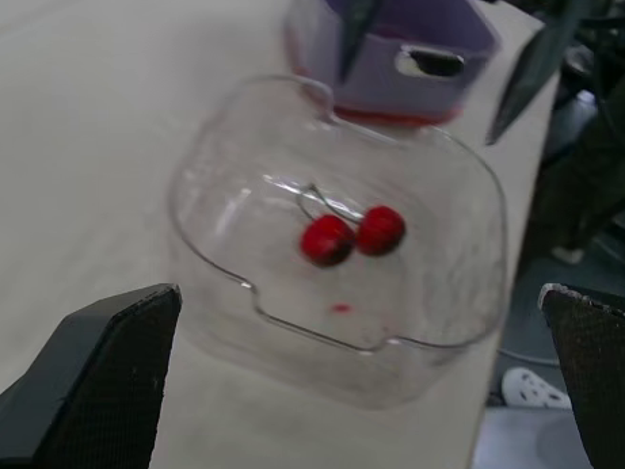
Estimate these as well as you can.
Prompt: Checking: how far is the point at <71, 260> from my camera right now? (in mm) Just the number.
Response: 262

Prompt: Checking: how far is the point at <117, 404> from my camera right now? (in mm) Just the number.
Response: 70

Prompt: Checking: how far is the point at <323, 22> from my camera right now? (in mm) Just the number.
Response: 359

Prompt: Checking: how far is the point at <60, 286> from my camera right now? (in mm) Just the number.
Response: 252

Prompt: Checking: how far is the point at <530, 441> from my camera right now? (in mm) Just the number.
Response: 452

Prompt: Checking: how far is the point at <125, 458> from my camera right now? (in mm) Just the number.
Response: 72

